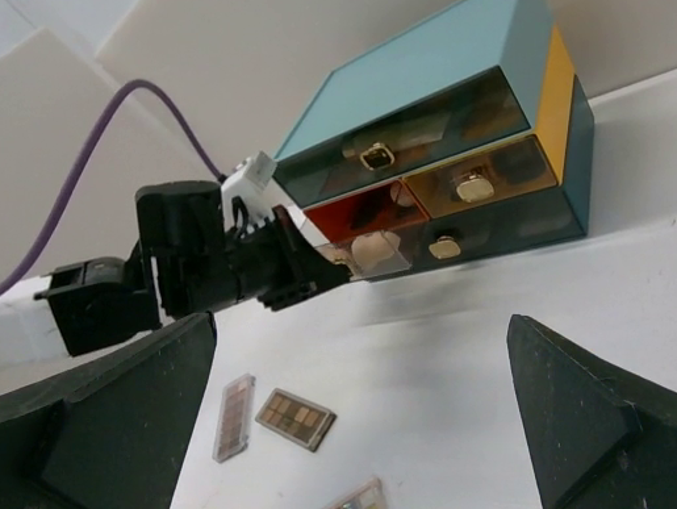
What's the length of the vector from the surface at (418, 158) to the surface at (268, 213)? 17.2cm
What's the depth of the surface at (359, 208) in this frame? 64.7cm
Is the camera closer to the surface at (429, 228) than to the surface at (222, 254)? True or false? false
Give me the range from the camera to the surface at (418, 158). 55.7cm
